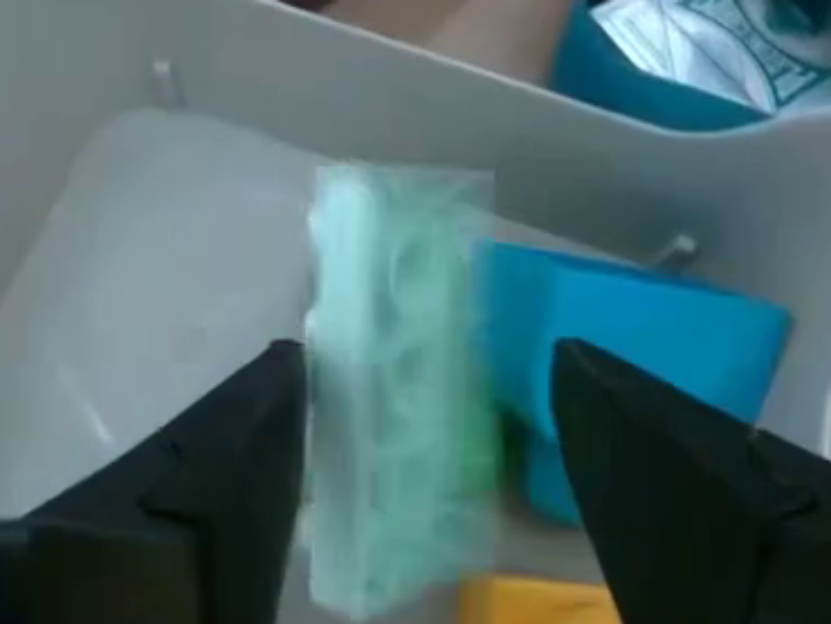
The lateral offset of the pale green brick at [396, 384] from the gripper fingertips is 4 mm left.
